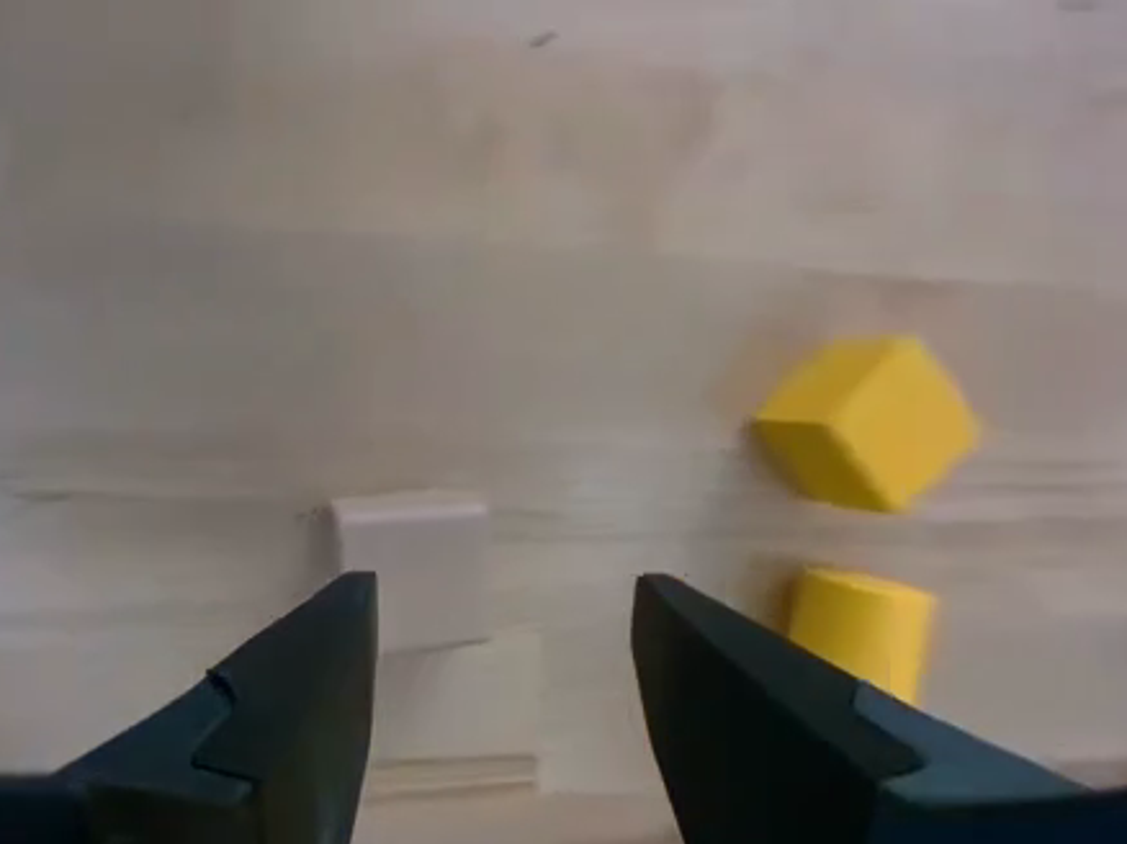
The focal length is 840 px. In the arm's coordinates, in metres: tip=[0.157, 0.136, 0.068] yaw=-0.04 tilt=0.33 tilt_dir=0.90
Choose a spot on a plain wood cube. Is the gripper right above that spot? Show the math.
Plain wood cube: at (412, 536)
Spot straight below the gripper: (419, 529)
Offset right in the picture ≈ -0.001 m
Offset up in the picture ≈ -0.002 m
Picture right, in the arm's axes = (cos(yaw), sin(yaw)) = (cos(-0.04), sin(-0.04)) = (0.999, -0.040)
Picture up, in the arm's axes = (-sin(yaw), cos(yaw)) = (0.040, 0.999)
Move = offset right × picture right + offset up × picture up = -0.001 × (0.999, -0.040) + (-0.002) × (0.040, 0.999) = (-0.001, -0.002) m
New position = tip + move = (0.157, 0.136) + (-0.001, -0.002) = (0.156, 0.134) m
Length of the move = √((-0.001)² + (-0.002)²) = 0.002 m
Lined up (within 0.02 m)? 0.002 < 0.02, so yes
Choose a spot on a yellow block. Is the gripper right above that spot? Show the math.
Yellow block: at (863, 425)
Spot straight below the gripper: (419, 529)
Offset right in the picture ≈ 0.097 m
Offset up in the picture ≈ 0.023 m
Picture right, in the arm's axes = (cos(yaw), sin(yaw)) = (cos(-0.04), sin(-0.04)) = (0.999, -0.040)
Picture up, in the arm's axes = (-sin(yaw), cos(yaw)) = (0.040, 0.999)
Move = offset right × picture right + offset up × picture up = 0.097 × (0.999, -0.040) + 0.023 × (0.040, 0.999) = (0.098, 0.019) m
New position = tip + move = (0.157, 0.136) + (0.098, 0.019) = (0.255, 0.155) m
Length of the move = √(0.098² + 0.019²) = 0.100 m
Lined up (within 0.02 m)? 0.100 ≥ 0.02, so no
